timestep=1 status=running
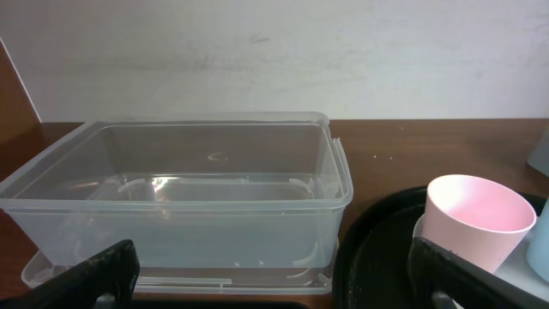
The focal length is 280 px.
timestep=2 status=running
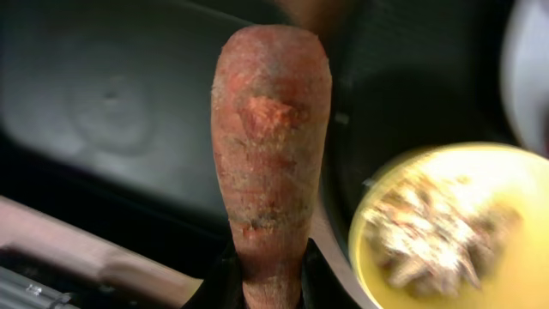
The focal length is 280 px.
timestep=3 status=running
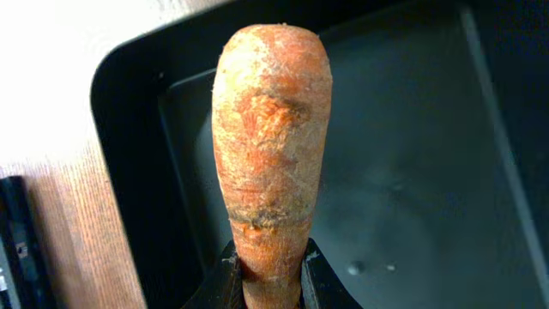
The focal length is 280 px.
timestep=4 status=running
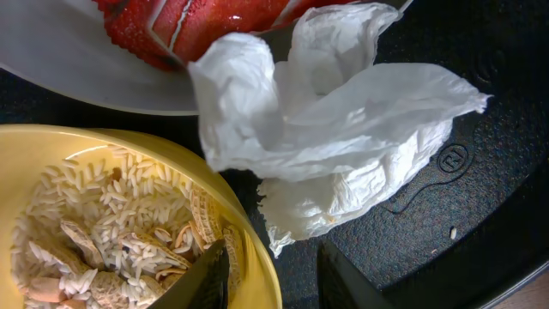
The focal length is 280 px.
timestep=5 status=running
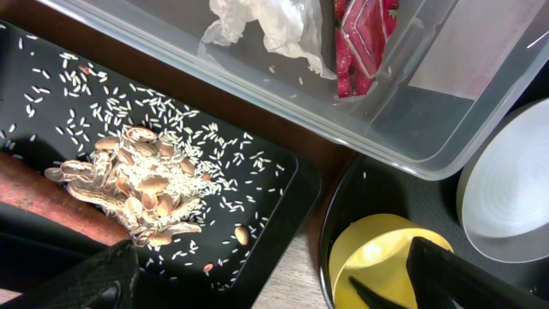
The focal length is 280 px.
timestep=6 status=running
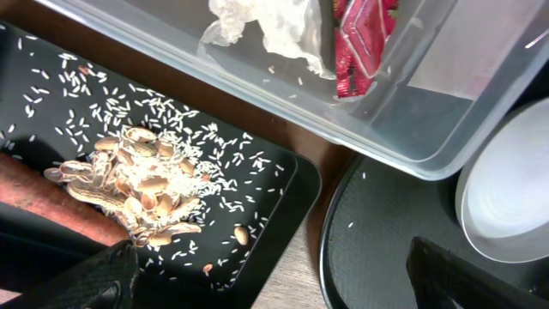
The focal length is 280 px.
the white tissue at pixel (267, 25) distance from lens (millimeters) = 186
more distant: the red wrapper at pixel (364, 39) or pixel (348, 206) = pixel (348, 206)
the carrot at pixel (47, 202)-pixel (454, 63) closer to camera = pixel (454, 63)
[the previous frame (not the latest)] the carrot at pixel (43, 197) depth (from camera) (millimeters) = 209
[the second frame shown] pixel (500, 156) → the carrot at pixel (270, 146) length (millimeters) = 138
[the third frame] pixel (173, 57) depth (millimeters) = 138
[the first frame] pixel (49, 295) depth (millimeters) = 60
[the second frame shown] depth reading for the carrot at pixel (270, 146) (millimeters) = 65
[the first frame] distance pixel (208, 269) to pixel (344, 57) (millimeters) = 467
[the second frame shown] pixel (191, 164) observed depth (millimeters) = 219
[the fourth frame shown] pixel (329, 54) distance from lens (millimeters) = 78
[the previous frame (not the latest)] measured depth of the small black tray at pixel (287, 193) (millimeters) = 258
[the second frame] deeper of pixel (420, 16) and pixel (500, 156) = pixel (420, 16)
